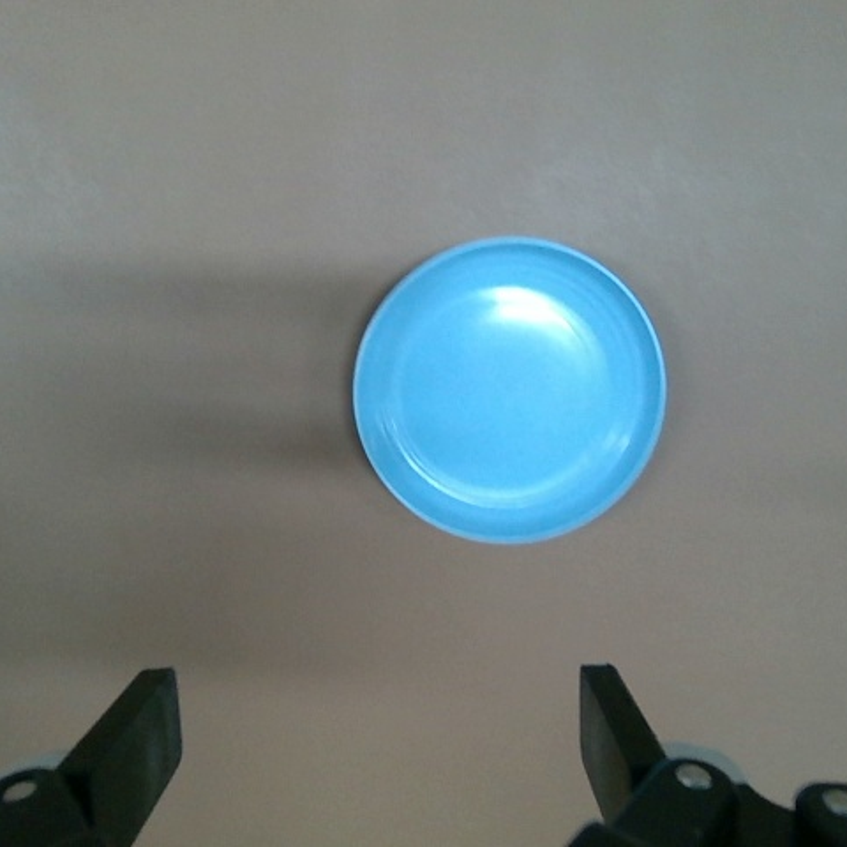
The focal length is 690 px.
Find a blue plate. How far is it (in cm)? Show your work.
Location: (510, 369)
Opposite edges: (354, 409), (664, 371)
Apparent size = √((664 − 354)² + (409 − 371)²) = 312 px
Actual size ≈ 19.6 cm
Depth = focal length × actual size ÷ apparent size = 690 × 19.6 ÷ 312 = 43.3 cm
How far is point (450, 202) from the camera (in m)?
0.428
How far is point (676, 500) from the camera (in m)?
0.469
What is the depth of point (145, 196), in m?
0.435
